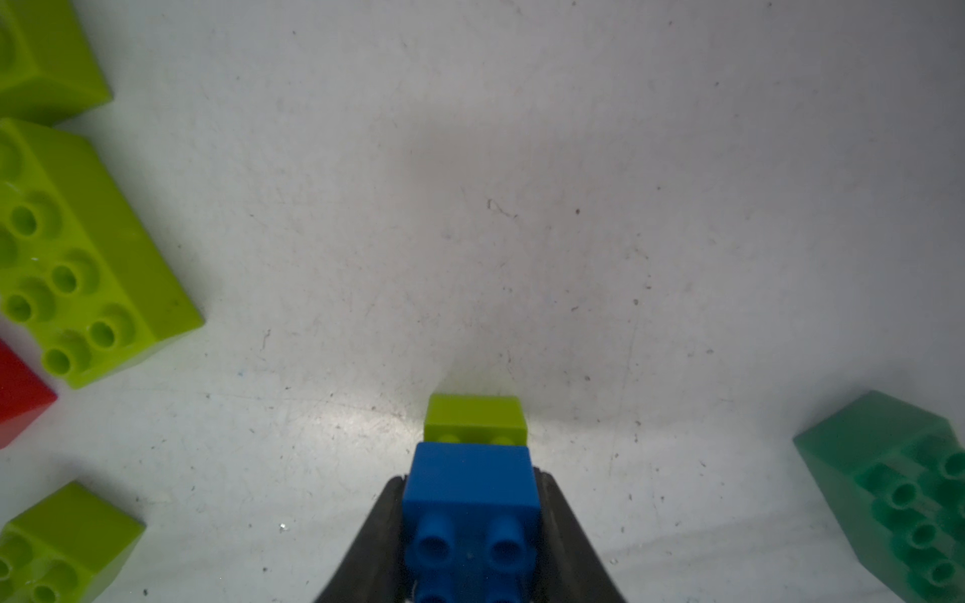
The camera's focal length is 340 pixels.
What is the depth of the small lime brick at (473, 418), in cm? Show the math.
True span ≈ 3.1 cm
Endpoints: (425, 417), (525, 421)
Span in the image = √((525 - 425)² + (421 - 417)²) = 100 px
Distance from the camera = focal length × true span / span in the image = 340 × 3.1 / 100 = 10.5 cm
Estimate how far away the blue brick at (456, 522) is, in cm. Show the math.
True span ≈ 3.1 cm
Endpoints: (403, 522), (539, 522)
Span in the image = 539 - 403 = 136 px
Distance from the camera = focal length × true span / span in the image = 340 × 3.1 / 136 = 7.8 cm
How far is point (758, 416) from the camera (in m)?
0.120
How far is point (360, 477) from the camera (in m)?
0.125
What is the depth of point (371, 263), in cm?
11.0
